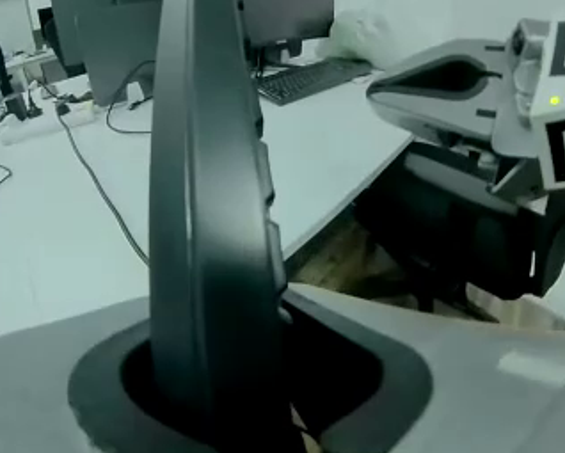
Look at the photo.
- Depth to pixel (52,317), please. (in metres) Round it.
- about 0.21 metres
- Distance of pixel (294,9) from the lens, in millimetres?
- about 668 millimetres
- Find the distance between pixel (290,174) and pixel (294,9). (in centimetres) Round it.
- about 66 centimetres
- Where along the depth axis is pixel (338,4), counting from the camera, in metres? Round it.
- about 0.94 metres
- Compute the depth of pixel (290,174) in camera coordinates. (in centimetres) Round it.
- about 39 centimetres
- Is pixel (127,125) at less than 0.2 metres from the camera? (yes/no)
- no
